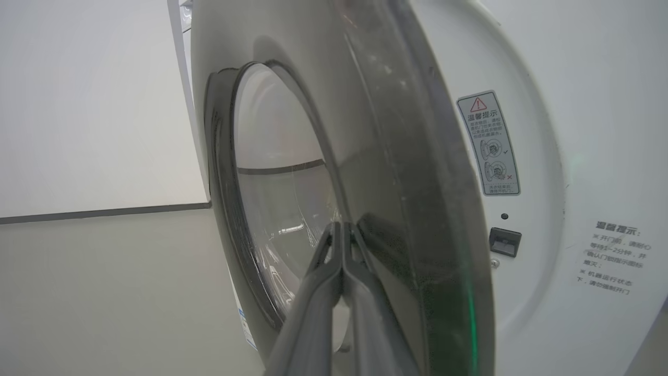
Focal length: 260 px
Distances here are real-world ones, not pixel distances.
Kindly provide the distance between the spot at [158, 80] and the spot at [489, 110]. No need to be exact.
168cm

What's the camera depth reading for the spot at [145, 228]? No need to be exact.
130cm

Camera-to-spot at [164, 135] range? No need to be exact.
142cm

I need to know which is nearer the camera, the spot at [158, 80] or the spot at [165, 280].
the spot at [165, 280]

When you look at this photo, can you tell me which of the two, the spot at [514, 111] or the spot at [157, 239], is positioned farther away from the camera that took it?
the spot at [157, 239]

Give me the depth of the spot at [489, 110]. No need to be exact.
17cm

Estimate the real-world distance between the spot at [145, 228] and the spot at [514, 111]. No need to be exact.
160cm

